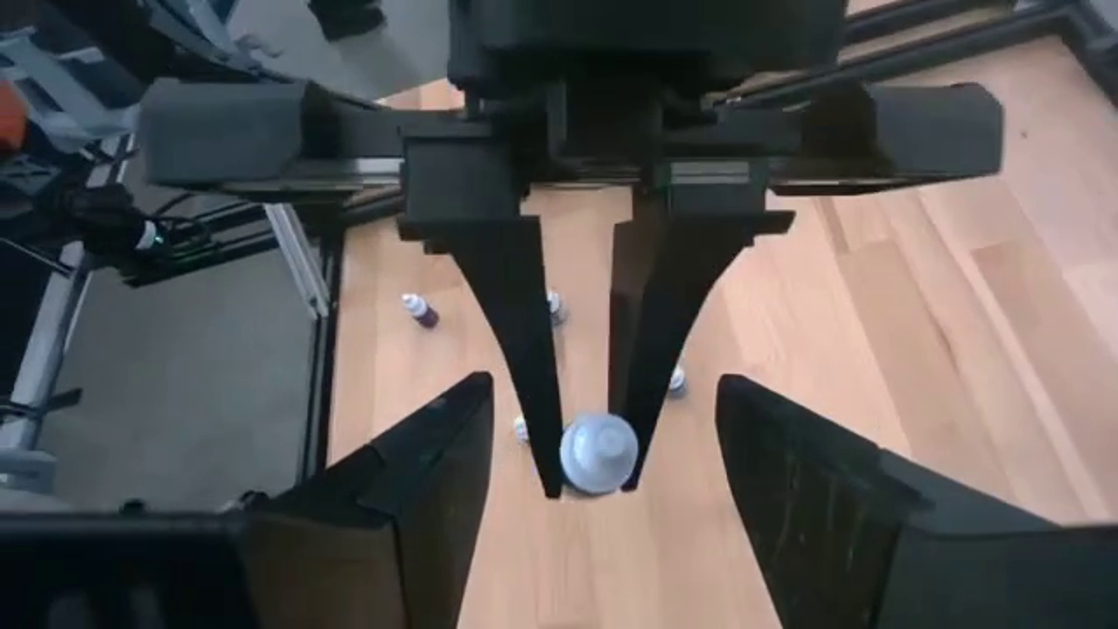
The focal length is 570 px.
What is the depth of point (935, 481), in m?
0.065
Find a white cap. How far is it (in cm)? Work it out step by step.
Position in the image: (600, 437)
Endpoints: (599, 413), (599, 493)
Apparent span = 493 - 413 = 80 px
True span ≈ 1.7 cm
Distance = focal length × true span / apparent span = 570 × 1.7 / 80 = 12.1 cm
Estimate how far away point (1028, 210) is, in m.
0.438
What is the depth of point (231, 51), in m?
0.461
